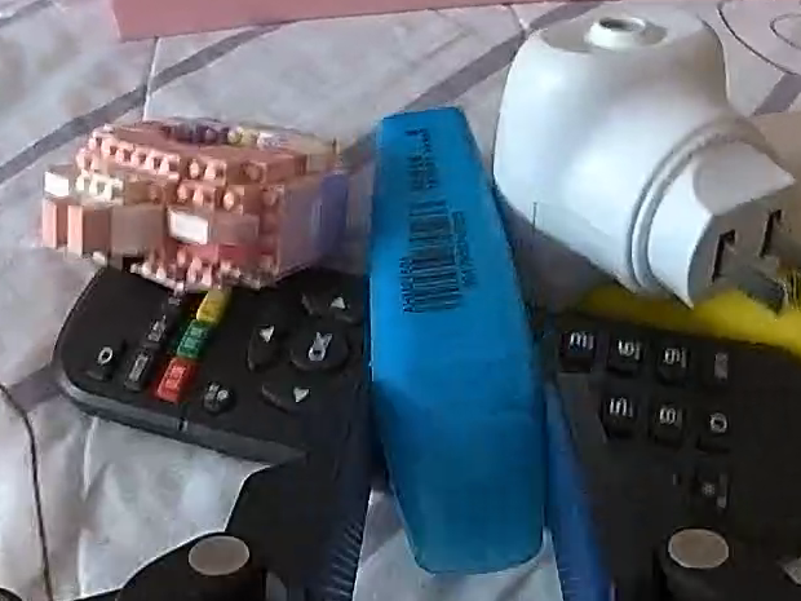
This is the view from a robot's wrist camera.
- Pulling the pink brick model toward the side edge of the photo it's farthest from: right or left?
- Right
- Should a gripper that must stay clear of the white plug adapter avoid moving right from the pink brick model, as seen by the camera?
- Yes
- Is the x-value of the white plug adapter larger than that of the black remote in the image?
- Yes
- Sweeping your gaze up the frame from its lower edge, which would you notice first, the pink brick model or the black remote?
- The black remote
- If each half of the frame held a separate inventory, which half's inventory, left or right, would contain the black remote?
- Left
